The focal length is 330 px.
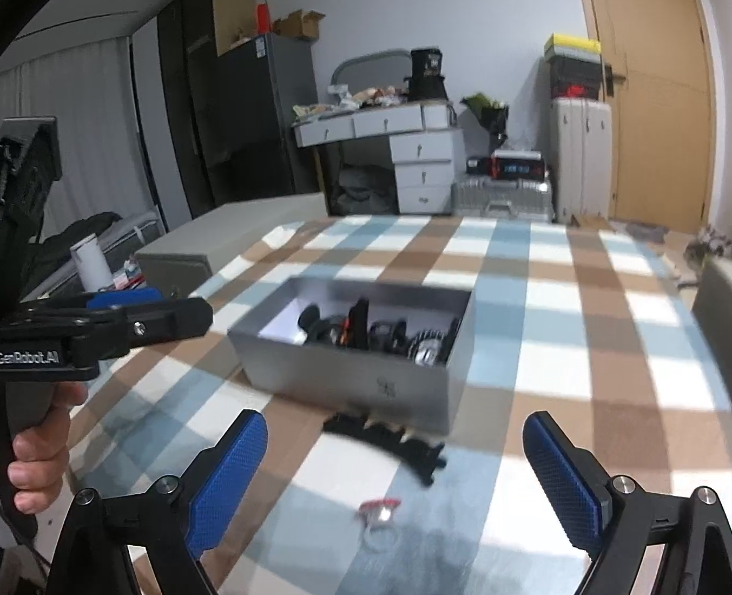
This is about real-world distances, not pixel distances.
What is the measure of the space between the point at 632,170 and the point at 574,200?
2.383ft

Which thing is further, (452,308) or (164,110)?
(164,110)

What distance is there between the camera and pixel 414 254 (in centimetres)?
49.0

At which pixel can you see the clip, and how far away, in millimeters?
(388, 444), 207 millimeters

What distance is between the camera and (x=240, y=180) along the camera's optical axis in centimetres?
224.9

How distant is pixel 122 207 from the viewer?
102.04 inches

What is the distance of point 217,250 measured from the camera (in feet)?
1.83

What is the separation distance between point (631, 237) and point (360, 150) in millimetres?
1848

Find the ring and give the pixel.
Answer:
(380, 512)

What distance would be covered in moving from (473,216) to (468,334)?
1351mm

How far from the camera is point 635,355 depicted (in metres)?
0.23

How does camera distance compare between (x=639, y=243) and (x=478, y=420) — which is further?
(x=639, y=243)

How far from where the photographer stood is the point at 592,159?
1.22m

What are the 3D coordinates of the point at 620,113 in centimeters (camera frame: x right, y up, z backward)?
(148.9, 116.0, -134.8)

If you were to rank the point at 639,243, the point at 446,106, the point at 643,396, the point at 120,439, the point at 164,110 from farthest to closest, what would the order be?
the point at 164,110 → the point at 446,106 → the point at 639,243 → the point at 120,439 → the point at 643,396

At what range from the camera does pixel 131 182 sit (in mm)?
2617

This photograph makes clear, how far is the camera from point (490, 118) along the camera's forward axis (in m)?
1.59

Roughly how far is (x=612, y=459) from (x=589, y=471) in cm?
15.2

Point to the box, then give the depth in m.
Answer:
(355,371), 0.213 m

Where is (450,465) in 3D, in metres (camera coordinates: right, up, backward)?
(0.053, -0.107, -0.190)
